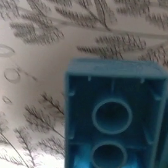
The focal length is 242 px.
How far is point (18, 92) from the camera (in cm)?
10.4
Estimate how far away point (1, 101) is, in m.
0.106
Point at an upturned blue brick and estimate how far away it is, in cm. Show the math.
Location: (112, 141)
Opposite edges: (65, 138), (155, 146)
Span in pixels = sqrt((155 - 65)**2 + (146 - 138)**2) = 90 px
True span ~ 3.1 cm
Depth = focal length * true span / span in pixels = 242 * 3.1 / 90 = 8.3 cm
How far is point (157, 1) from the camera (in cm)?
8.6
